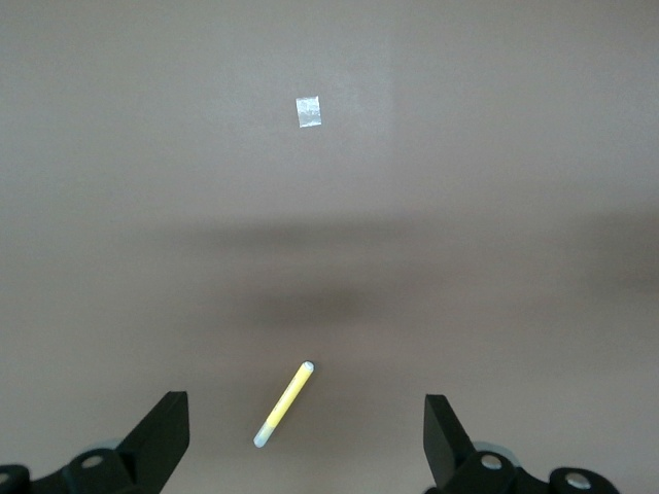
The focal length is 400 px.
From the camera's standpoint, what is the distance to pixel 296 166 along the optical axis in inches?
17.27

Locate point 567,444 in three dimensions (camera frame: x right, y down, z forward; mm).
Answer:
(323, 265, 543)

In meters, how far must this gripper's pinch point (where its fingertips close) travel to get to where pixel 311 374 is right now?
0.349

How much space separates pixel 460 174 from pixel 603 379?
0.340 m

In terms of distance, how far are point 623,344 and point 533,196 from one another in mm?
238

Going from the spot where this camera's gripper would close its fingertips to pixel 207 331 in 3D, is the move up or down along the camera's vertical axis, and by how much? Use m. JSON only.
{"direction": "down", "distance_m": 0.035}

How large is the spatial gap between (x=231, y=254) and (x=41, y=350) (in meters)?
0.263

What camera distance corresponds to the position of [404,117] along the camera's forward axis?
16.97 inches

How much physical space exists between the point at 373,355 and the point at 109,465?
41.7 centimetres

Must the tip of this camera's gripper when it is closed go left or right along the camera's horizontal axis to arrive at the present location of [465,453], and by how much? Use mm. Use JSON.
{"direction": "right", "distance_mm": 48}

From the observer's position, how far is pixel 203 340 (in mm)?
484

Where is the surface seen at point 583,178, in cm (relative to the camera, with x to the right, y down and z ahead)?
(28.8, -8.4, 45.5)

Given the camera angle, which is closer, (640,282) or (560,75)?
(560,75)

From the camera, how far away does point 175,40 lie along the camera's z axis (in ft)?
1.324

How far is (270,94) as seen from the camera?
0.420 meters

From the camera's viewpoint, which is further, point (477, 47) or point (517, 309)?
point (517, 309)

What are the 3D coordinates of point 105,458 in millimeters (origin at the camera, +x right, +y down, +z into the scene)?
(-60, 55, 105)

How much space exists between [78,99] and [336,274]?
13.07 inches

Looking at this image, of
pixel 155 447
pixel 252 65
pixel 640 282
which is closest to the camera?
pixel 155 447

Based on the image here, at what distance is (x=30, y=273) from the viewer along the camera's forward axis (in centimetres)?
45.5

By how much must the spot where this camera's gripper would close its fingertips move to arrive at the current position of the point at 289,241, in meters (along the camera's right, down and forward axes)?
(-0.039, -0.074, 0.294)

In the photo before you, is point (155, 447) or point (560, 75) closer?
point (155, 447)

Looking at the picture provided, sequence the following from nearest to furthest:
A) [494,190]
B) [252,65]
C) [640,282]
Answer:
1. [252,65]
2. [494,190]
3. [640,282]

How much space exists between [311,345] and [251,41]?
34.6 cm

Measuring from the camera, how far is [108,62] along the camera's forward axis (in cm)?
40.6

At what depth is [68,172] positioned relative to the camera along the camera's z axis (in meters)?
0.430

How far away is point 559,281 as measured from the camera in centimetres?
48.4
